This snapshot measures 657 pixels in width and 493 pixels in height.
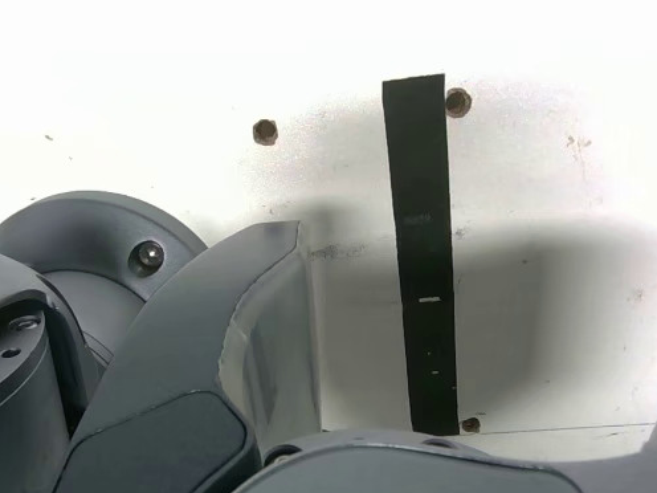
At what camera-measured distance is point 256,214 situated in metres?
0.189

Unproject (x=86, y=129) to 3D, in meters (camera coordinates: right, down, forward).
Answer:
(-0.085, -0.041, 0.178)

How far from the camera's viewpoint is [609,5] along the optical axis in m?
0.162

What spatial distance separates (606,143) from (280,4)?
0.379ft

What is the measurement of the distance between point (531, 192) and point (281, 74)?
95 mm

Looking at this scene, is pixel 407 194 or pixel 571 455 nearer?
pixel 407 194

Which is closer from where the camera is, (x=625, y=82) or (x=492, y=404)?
(x=625, y=82)

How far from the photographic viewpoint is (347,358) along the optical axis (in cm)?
21.1

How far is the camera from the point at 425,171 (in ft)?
0.597

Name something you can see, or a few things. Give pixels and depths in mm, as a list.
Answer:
- black strip (421,253): 193 mm

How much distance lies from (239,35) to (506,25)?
0.273ft

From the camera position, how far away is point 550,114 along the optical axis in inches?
6.86

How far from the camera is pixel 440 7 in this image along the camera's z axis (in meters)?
0.163

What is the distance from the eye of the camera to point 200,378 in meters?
0.075

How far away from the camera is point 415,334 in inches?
8.12

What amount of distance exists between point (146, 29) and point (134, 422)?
0.455ft

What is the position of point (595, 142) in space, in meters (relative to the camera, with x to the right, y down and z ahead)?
(0.088, -0.034, 0.177)

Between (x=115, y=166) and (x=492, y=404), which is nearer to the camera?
(x=115, y=166)
